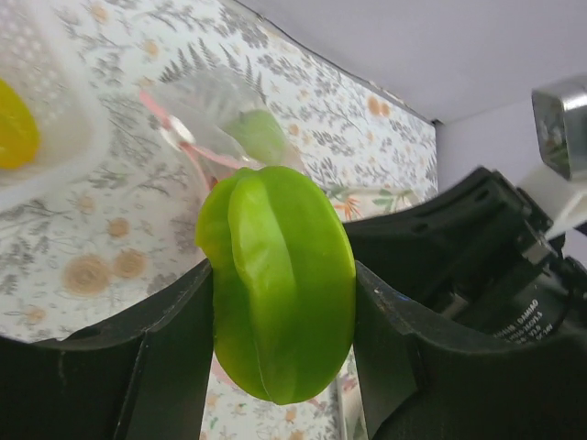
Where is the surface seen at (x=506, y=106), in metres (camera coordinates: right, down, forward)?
(0.494, -0.262, 0.798)

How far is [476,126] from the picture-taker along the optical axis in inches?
33.23

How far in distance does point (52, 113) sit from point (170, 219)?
0.16m

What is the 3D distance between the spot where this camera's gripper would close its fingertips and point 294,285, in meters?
0.03

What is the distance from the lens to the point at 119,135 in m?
0.37

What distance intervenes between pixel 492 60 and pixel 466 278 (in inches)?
24.94

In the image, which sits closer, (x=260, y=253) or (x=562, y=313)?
(x=260, y=253)

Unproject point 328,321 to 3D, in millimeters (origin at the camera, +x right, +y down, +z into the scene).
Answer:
(14, 33, 121)

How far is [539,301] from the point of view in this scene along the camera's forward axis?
6.86 inches

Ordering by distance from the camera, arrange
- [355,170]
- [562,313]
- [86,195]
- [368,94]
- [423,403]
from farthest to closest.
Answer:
1. [368,94]
2. [355,170]
3. [86,195]
4. [562,313]
5. [423,403]

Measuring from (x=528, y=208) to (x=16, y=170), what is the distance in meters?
0.34

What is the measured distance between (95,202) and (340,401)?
0.45 m

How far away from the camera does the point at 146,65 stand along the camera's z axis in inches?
15.79

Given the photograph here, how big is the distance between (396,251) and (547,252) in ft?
0.22

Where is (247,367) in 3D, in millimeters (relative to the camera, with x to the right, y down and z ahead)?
(-14, 51, 126)

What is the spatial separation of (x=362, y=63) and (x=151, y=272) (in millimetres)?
530

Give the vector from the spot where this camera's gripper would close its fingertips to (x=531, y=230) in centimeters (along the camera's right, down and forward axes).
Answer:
(11.0, -1.5, 0.8)

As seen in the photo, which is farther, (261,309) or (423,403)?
(261,309)

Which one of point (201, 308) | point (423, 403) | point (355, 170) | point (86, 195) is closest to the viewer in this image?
point (423, 403)

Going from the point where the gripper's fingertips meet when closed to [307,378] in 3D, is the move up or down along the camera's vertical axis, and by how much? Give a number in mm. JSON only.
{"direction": "down", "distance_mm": 35}

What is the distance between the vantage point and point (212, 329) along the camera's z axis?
129 millimetres

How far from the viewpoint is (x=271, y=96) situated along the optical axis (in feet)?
1.71

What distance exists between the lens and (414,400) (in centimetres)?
6.9

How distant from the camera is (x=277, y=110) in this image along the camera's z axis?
52.7cm

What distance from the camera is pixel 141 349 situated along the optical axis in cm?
6.8

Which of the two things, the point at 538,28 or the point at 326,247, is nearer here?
the point at 326,247

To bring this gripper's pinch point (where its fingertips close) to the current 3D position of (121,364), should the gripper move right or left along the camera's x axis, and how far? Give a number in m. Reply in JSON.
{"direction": "left", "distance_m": 0.026}
